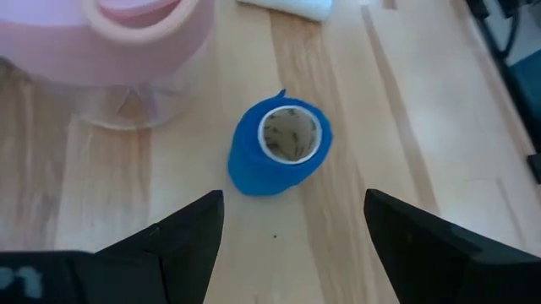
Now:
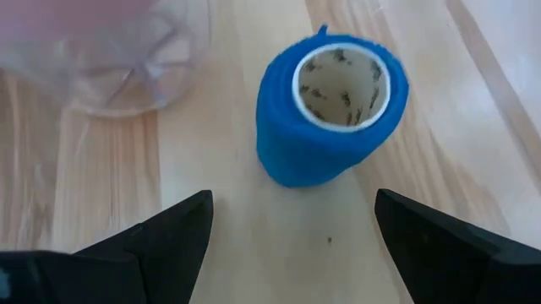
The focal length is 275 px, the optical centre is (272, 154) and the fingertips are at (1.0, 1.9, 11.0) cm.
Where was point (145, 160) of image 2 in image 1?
[139, 166]
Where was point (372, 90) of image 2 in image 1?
[310, 136]
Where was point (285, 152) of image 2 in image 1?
[249, 172]
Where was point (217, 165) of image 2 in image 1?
[196, 175]
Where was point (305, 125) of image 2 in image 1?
[264, 157]
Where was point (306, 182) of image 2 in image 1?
[262, 193]
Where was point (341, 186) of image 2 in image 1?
[286, 197]
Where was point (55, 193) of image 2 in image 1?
[62, 187]
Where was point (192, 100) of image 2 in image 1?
[180, 122]
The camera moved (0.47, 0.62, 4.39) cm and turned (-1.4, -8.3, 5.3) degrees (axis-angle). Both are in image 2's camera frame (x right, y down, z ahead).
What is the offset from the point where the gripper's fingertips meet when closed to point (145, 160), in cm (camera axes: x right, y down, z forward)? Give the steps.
In image 1: (139, 166)
Lens distortion: small
Corrected for the turn = (139, 166) rotated by (1.4, 8.3, -5.3) degrees = (187, 169)
Shift in x = 187 − 145 = 42 px
Pixels from centre = 187 − 272 = -85 px
Depth = (focal length × move right − pixels from centre × move ahead) ÷ shift = (275 × 0.47 − (-85) × 4.39) ÷ 42 = (129.25 − (-373.15)) ÷ 42 = 502.4 ÷ 42 = 12.0 cm
Right of the camera = (x − centre x) × depth ÷ focal length = (145 − 272) × 12.0 ÷ 275 = -5.5 cm
Down from the camera = (y − centre y) × depth ÷ focal length = (160 − 154) × 12.0 ÷ 275 = 0.3 cm
From the fingertips = (right, down, depth) − fingertips = (-5.5, 0.3, 12.0) − (1.0, 1.9, 11.0) = (-6.5, -1.6, 1.0) cm
Would closing now pinch that exact spot? no
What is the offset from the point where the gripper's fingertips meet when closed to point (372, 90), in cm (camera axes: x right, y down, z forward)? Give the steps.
In image 1: (310, 136)
Lens distortion: small
Corrected for the turn = (310, 136) rotated by (1.4, 8.3, -5.3) degrees = (350, 123)
Shift in y = 123 − 90 = 33 px
Pixels from centre = 123 − 154 = -31 px
Depth = (focal length × move down − pixels from centre × move ahead) ÷ shift = (275 × 0.62 − (-31) × 4.39) ÷ 33 = (170.5 − (-136.09)) ÷ 33 = 306.59 ÷ 33 = 9.3 cm
Right of the camera = (x − centre x) × depth ÷ focal length = (372 − 272) × 9.3 ÷ 275 = 3.4 cm
Down from the camera = (y − centre y) × depth ÷ focal length = (90 − 154) × 9.3 ÷ 275 = -2.2 cm
From the fingertips = (right, down, depth) − fingertips = (3.4, -2.2, 9.3) − (1.0, 1.9, 11.0) = (2.4, -4.1, -1.7) cm
Would closing now pinch that exact spot? no
